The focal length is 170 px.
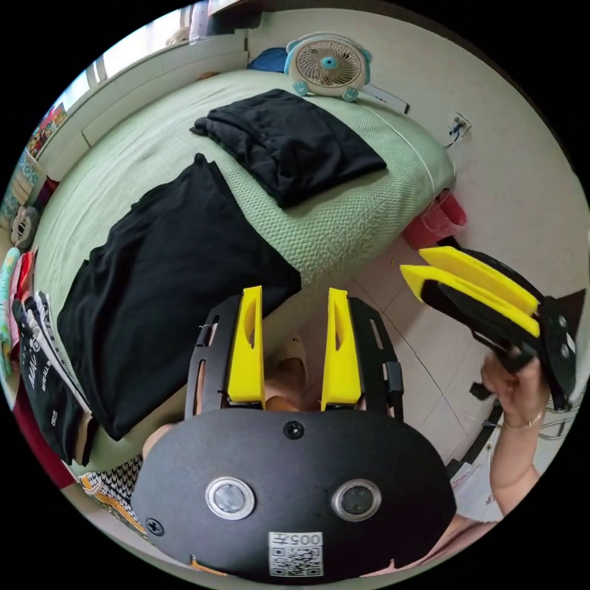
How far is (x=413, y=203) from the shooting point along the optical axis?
357mm

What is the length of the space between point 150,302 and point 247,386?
277 millimetres

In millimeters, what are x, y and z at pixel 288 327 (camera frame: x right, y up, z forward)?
(-17, -47, 299)

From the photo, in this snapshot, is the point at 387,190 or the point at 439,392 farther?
the point at 439,392

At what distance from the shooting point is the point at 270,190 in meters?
0.244

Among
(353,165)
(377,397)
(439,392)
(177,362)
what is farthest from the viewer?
(439,392)

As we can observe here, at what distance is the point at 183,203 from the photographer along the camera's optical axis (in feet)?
0.811

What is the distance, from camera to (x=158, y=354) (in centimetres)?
21.8

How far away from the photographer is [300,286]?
272 millimetres

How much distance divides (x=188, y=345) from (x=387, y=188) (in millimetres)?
505

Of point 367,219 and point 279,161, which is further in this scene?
point 367,219

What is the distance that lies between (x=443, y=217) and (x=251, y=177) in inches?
37.59

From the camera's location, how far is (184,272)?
0.771 feet

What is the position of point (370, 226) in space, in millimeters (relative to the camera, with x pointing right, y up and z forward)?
(145, 147, 309)

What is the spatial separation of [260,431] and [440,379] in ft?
4.456

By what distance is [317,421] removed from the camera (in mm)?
49

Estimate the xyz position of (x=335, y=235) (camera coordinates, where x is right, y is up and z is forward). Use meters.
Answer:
(0.064, 0.112, 0.281)

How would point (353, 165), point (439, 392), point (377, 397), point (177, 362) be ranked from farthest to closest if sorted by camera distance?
1. point (439, 392)
2. point (353, 165)
3. point (177, 362)
4. point (377, 397)

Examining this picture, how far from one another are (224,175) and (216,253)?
18.0 cm

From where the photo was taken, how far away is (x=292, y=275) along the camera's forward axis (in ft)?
0.858

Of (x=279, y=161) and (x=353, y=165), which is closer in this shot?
(x=279, y=161)

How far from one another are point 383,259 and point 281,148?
0.898 metres

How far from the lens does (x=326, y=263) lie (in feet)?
0.937
